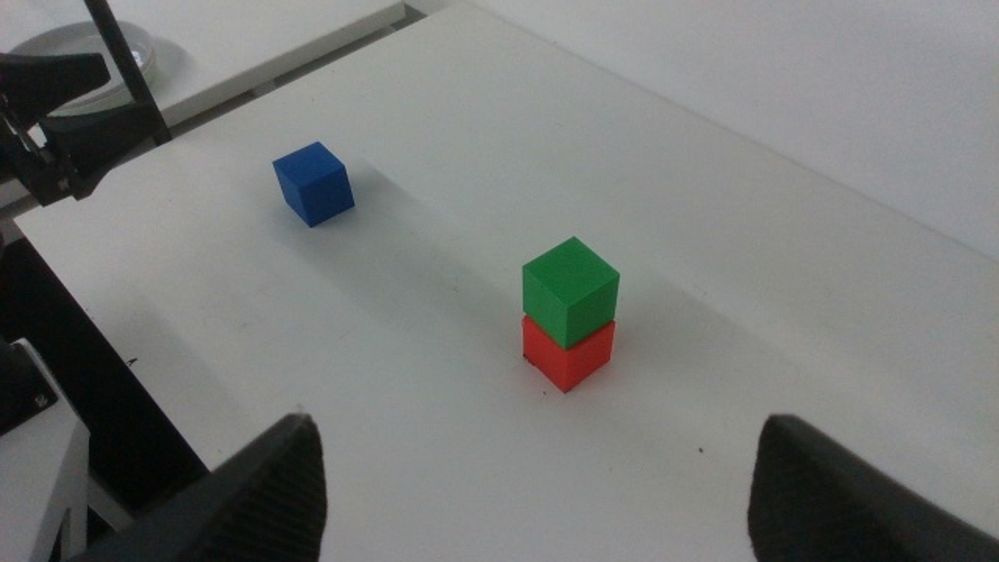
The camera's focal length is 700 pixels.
For my lab report, what is the width of the blue cube? Report lengths in cm.
=> The estimated width of the blue cube is 7 cm.
